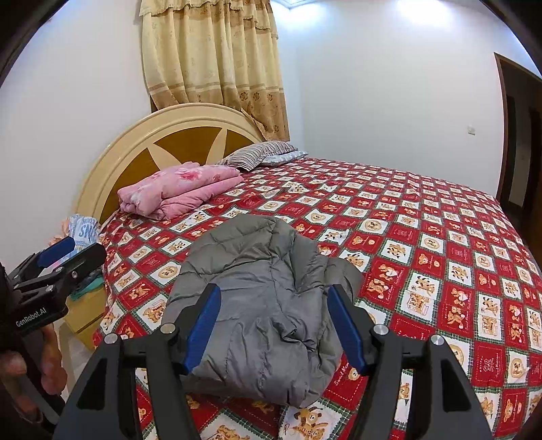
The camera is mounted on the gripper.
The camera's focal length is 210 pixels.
Distance (the point at [358, 151], the point at [359, 191]) (m): 1.67
Distance (the point at [346, 124], the point at [219, 94]) (m): 1.48
Distance (the point at [308, 174], the point at [228, 119]) (m): 0.96
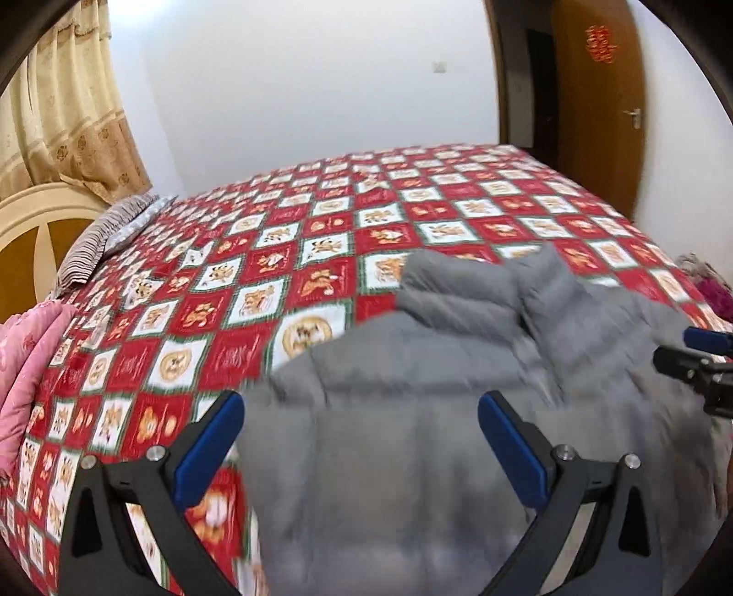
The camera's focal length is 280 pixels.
Distance (the point at [134, 364], the point at [445, 375]) (m): 0.40
Distance (the point at [198, 457], the point at [328, 315]) (m): 0.25
Distance (the point at [379, 89], the point at [232, 511]) (m): 2.09
